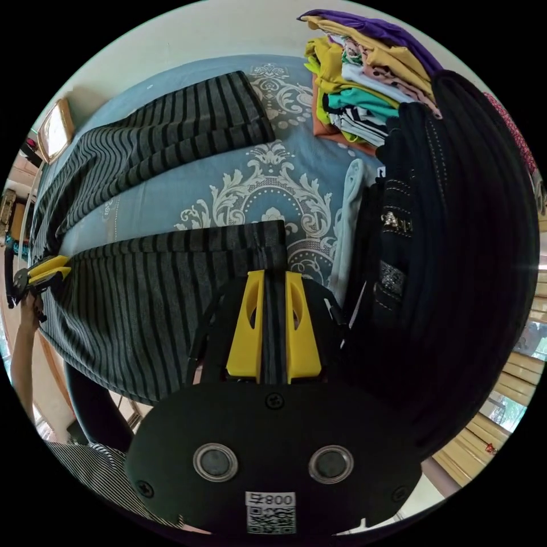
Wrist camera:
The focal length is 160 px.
What's the depth to the spot at <396, 252> in cm? A rough figure will do. Digits only.
7
Give the depth of the spot at <272, 152> relative to the camera. I need it in cm. A rough figure will do. Digits only.
16
Is the spot at <164, 165> in excess of 35 cm from the lens?
No
What's the camera depth reading for the spot at <151, 274> in cm? A rough figure will do. Digits only.
15
Need depth of the spot at <200, 180> from the camera. I need it in cm. A rough figure will do. Digits only.
16
Checking: how far is the spot at <213, 186> from my camera right now in cm? A rough figure will do. Digits only.
16
Estimate how far the spot at <151, 274> lies from the spot at <213, 186> in the physical scene. I need it in cm. A rough figure will do. Digits only.
13
Can you tell how far the spot at <372, 151> is from the camera in cm? A rough figure will do. Digits only.
16
